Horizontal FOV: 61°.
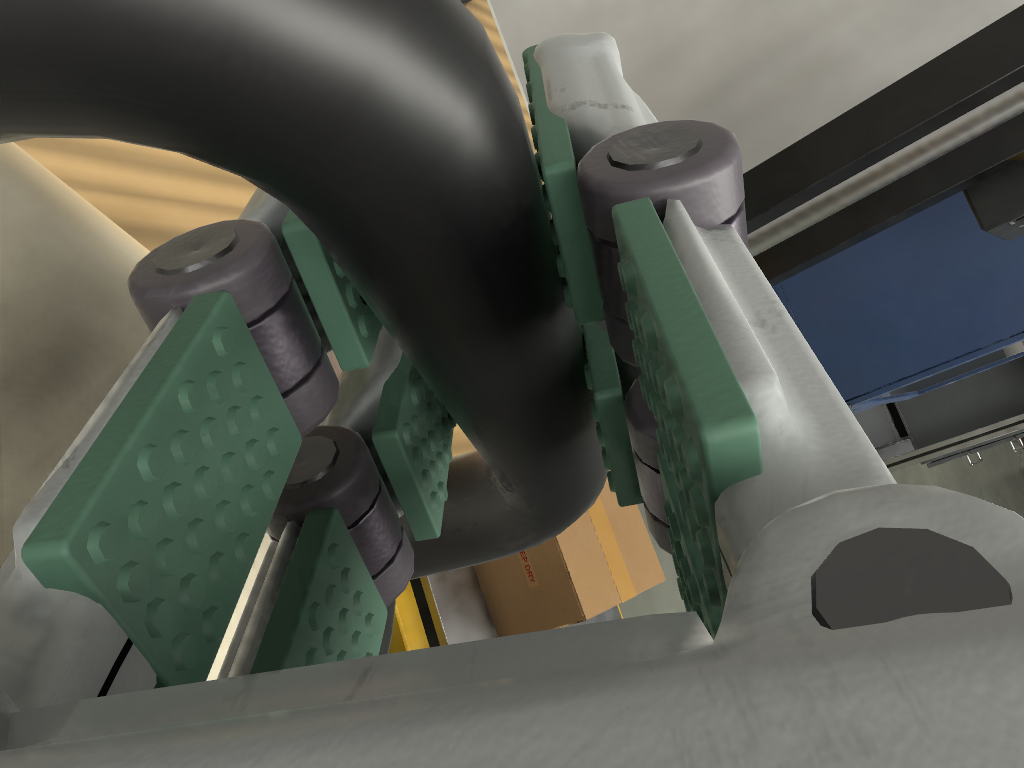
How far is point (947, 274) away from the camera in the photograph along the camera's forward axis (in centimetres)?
179.0

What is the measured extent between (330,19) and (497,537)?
0.400ft

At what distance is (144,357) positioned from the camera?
0.077 m

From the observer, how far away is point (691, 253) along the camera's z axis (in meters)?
0.069

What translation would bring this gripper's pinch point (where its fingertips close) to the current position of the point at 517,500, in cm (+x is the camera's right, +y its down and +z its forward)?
(0.4, 3.7, 2.7)

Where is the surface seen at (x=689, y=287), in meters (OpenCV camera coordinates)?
(0.013, -0.007, 0.065)

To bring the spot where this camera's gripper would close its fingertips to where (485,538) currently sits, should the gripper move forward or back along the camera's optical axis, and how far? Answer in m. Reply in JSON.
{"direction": "forward", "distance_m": 0.043}

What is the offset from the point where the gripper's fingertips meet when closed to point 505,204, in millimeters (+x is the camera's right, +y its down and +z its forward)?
(3, 0, -47)

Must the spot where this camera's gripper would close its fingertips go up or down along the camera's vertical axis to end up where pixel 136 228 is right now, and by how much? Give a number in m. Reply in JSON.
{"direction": "up", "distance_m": 0.059}

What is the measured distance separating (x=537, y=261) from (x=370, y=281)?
0.059ft

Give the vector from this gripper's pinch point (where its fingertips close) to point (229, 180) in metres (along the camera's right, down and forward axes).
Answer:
(-0.151, -0.095, 0.348)

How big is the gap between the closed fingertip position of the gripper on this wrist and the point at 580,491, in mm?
43

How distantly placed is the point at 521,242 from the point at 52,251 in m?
0.074

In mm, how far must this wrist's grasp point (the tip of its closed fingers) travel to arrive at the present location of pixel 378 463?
32

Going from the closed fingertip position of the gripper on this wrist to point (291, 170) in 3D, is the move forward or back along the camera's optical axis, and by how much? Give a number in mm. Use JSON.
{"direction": "back", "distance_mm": 59}

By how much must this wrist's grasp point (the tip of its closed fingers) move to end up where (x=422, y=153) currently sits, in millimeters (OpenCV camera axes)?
(-4, -2, -58)

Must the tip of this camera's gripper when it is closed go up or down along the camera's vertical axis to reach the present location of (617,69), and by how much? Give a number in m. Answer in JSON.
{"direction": "up", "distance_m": 0.024}

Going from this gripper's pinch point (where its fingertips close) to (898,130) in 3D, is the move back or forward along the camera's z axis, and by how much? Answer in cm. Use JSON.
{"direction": "forward", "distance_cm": 87.0}

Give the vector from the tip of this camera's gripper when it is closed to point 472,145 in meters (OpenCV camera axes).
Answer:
(0.000, -0.003, -0.055)

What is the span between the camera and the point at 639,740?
0.034m
